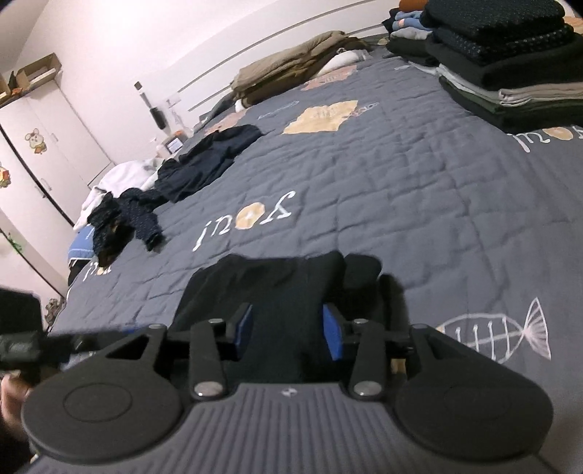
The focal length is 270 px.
In the real scene, the spot at (77, 261) and the grey quilted bedspread at (400, 175) are separated by 132 cm, point to point.
From the spot at (356, 44) to the beige blanket at (279, 59) it is 41 cm.
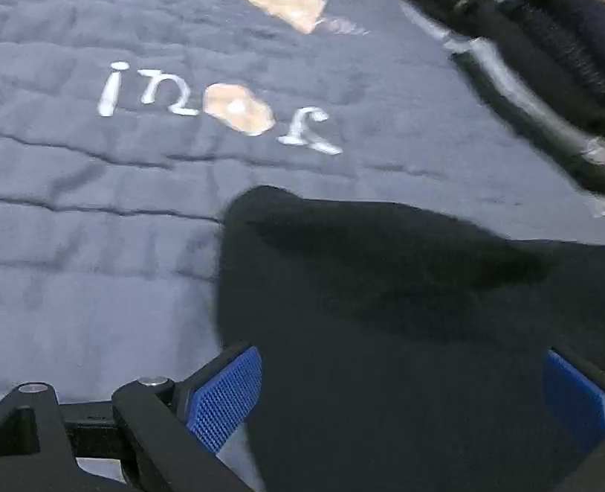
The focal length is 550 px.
In the real scene, the spot at (60, 324) and the grey quilt at (14, 172) are separated by 10 cm, point to point.
From the spot at (41, 368) to the spot at (513, 130) it is 68 cm.
